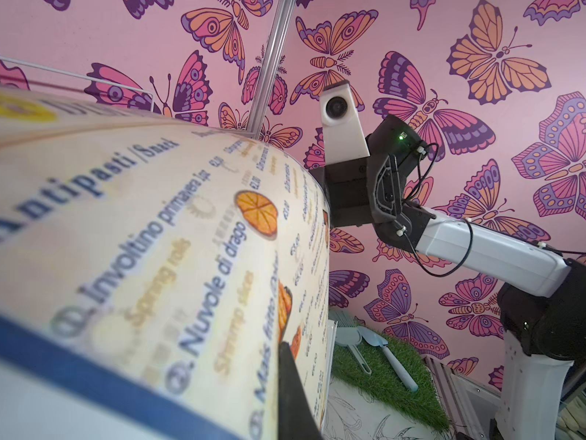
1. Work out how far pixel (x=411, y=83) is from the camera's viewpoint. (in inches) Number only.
24.5
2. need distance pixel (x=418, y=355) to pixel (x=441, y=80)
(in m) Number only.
0.684
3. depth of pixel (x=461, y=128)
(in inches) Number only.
24.5
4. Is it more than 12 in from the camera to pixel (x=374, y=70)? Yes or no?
Yes.
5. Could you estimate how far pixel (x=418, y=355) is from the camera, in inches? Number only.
28.9
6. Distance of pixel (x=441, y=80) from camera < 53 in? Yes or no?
Yes.
